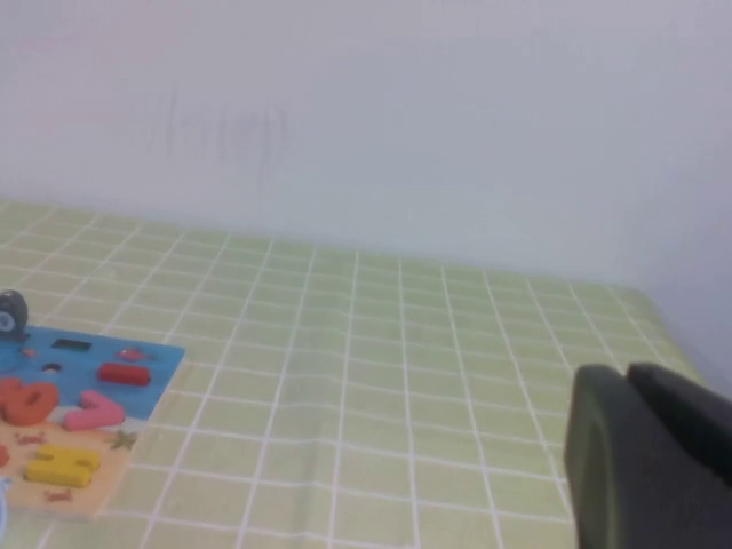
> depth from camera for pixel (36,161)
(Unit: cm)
76.2 cm, roughly.
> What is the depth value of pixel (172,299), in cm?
Depth: 60.8 cm.
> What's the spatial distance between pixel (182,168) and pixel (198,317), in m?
Around 0.237 m, point to point.
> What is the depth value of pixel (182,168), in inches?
29.7 in from the camera.
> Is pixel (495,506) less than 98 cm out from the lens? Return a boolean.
true
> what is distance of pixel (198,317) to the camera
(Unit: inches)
Estimated at 22.9 in.
